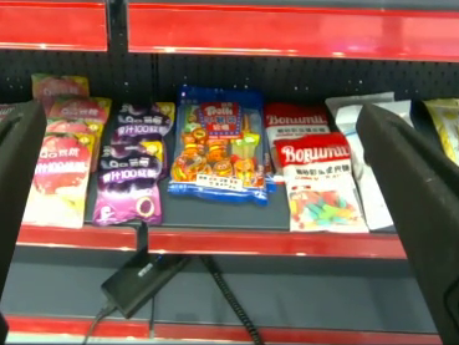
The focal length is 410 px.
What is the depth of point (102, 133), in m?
0.751
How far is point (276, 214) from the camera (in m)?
0.661
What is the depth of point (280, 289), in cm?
96.2
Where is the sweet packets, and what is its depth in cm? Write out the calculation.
Pixel: (204, 146)
Edges: (176, 141), (266, 148)
Apparent span = √((266 − 176)² + (148 − 141)²) = 90 px
Real span ≈ 15.6 cm
Depth = focal length × real span / apparent span = 410 × 15.6 / 90 = 71.1 cm
